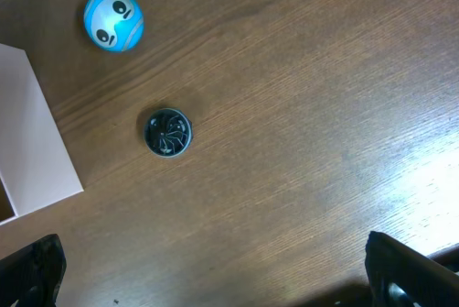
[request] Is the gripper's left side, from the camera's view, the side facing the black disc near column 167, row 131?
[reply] Yes.
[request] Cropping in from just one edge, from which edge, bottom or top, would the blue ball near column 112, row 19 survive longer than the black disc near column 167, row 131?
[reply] Bottom.
